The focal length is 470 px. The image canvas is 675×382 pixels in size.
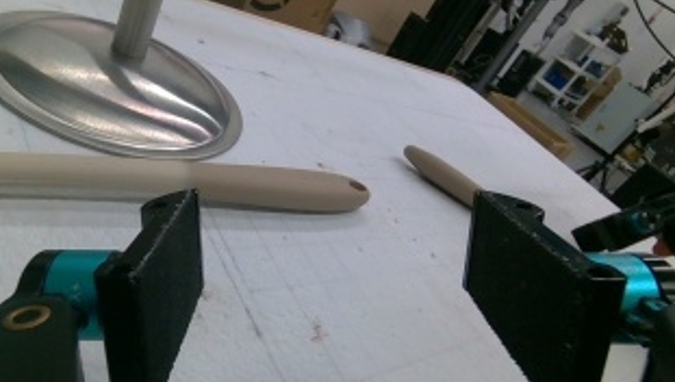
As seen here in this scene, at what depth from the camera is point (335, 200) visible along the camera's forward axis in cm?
25.8

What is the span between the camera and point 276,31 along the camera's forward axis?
49.4 centimetres

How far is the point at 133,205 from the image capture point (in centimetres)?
19.0

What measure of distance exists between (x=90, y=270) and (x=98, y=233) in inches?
4.22

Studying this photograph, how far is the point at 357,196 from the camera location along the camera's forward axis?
26.9cm

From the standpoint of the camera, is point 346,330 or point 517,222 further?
point 346,330

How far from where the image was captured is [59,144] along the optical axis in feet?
0.64

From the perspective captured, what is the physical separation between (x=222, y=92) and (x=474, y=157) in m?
0.28

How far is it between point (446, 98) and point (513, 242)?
1.845ft

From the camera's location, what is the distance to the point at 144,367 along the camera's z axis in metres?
0.07

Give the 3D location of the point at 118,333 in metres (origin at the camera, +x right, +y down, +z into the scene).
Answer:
(-0.033, 0.021, 0.067)

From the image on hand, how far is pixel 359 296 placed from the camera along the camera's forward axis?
22.2cm

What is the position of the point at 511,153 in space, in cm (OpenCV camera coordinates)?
(20.2, -4.4, 57.6)

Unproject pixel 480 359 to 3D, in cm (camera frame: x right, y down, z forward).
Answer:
(6.9, 8.2, 23.3)

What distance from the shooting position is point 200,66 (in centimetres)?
33.4

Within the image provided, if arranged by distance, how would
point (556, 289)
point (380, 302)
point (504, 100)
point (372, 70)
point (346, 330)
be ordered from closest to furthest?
point (556, 289), point (346, 330), point (380, 302), point (372, 70), point (504, 100)

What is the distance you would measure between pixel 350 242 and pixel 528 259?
0.564ft

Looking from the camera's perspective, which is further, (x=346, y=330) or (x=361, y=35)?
(x=361, y=35)

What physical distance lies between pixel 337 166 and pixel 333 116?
3.15 inches

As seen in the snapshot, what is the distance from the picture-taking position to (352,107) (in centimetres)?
42.6

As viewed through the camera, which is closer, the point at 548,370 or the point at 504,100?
the point at 548,370

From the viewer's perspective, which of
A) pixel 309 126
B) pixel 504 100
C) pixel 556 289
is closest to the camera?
pixel 556 289

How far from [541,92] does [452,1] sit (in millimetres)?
3920
